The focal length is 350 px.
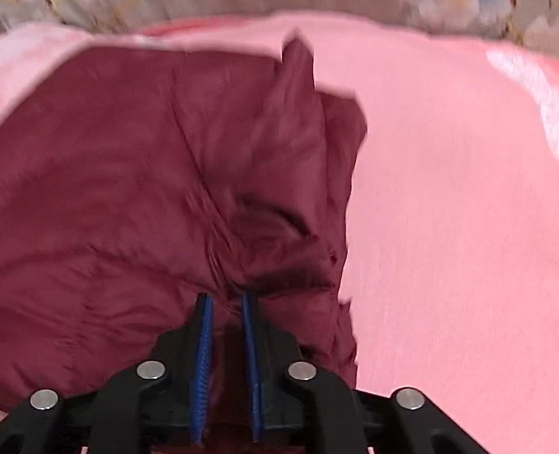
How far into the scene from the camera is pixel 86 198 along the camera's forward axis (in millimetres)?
139

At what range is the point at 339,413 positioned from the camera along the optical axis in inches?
2.54

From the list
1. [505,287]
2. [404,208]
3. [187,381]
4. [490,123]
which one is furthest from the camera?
[490,123]

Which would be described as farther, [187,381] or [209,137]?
[209,137]

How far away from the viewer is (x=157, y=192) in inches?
5.54

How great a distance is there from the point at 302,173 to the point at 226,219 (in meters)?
0.035

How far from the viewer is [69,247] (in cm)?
12.6

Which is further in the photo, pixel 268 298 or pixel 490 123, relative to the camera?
pixel 490 123

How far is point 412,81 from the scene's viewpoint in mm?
342

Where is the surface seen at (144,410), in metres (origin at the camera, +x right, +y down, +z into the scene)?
(-0.027, 0.040, 0.064)

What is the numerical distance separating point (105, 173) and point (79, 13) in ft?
1.751

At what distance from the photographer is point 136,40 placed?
1.576ft

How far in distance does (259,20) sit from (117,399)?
52.9cm

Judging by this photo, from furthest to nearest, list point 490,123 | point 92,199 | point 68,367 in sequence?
point 490,123, point 92,199, point 68,367

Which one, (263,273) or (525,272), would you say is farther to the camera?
(525,272)

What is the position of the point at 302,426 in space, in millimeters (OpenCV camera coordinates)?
(6, 42, 66)

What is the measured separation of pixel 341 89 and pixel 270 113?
22.0 centimetres

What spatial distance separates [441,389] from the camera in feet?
0.499

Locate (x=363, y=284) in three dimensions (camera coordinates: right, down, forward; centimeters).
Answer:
(4.9, 3.3, 19.7)

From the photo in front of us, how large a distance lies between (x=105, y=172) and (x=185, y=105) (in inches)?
2.16

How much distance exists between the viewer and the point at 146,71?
19.2cm

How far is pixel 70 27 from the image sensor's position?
0.469 metres

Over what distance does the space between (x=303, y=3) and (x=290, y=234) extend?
0.460 metres
